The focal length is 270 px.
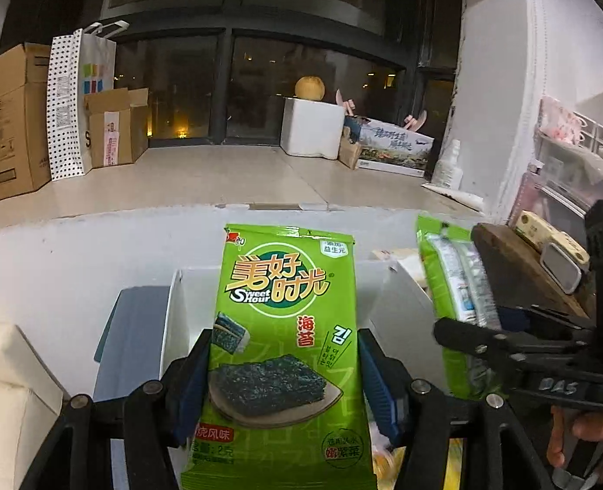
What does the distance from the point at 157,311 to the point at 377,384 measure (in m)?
0.38

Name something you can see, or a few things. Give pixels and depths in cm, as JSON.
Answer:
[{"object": "white box", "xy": [188, 311], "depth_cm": 31.0}, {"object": "blue-grey cloth-textured bench", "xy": [131, 324], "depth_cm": 32.9}]

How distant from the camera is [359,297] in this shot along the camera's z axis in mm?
375

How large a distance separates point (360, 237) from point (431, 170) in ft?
1.90

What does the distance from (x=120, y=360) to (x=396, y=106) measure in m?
1.20

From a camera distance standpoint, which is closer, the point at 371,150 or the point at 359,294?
the point at 359,294

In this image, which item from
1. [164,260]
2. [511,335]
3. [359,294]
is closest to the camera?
[511,335]

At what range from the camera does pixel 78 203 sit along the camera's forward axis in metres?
0.37

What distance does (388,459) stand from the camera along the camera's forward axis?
0.644 ft

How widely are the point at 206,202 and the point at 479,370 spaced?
0.42 metres

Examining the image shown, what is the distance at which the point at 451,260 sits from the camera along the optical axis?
0.558ft

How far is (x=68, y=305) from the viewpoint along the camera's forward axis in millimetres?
389

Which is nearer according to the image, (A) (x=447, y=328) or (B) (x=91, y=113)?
(A) (x=447, y=328)

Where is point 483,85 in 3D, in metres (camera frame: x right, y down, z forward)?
(0.580, -0.514, 0.590)

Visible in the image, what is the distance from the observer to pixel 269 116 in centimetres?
88.0

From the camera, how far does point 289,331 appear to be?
10.8 cm

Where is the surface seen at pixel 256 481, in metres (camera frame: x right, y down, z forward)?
(-0.015, 0.083, 0.066)

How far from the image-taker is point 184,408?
2.51 inches
